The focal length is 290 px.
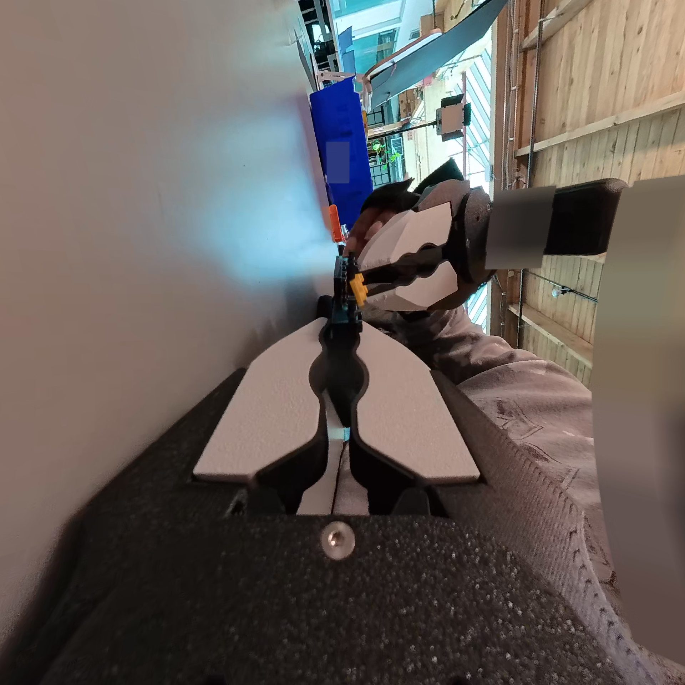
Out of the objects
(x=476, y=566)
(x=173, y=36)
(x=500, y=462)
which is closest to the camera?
(x=476, y=566)

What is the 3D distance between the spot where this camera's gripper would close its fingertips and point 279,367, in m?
0.055

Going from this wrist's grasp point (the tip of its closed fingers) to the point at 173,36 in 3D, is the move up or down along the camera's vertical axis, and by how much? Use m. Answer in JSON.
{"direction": "up", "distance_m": 0.124}

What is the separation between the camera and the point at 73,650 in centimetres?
3.8

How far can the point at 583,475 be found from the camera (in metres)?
0.263

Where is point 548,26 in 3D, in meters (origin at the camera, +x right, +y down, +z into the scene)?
(2.440, -3.742, 3.404)

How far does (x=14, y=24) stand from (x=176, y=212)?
51 mm

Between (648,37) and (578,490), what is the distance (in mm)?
4377

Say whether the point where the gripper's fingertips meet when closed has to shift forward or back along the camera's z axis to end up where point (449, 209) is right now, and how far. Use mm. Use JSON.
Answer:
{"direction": "forward", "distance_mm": 64}

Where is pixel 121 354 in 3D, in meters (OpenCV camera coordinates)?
(-0.060, 0.003, 0.078)

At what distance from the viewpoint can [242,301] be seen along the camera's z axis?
0.153 meters

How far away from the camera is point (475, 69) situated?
4.784 metres

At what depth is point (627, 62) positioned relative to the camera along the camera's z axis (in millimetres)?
2750

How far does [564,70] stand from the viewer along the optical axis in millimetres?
3540

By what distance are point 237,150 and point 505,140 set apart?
18.682ft

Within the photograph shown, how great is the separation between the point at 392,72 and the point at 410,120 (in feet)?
16.844

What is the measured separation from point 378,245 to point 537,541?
0.518ft

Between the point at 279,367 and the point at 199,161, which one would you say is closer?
the point at 279,367

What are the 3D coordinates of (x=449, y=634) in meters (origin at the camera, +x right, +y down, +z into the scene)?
(0.015, 0.040, 0.040)

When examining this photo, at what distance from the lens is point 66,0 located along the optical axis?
7.7 cm

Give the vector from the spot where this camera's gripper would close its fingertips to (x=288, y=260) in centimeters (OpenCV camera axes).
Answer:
(-4.5, -6.1, 10.4)

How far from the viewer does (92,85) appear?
0.266ft

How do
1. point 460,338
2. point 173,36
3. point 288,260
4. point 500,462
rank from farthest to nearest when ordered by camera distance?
point 460,338
point 288,260
point 173,36
point 500,462

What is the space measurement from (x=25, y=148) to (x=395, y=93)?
4.382 ft

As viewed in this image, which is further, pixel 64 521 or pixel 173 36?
pixel 173 36

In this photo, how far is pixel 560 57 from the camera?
3569 millimetres
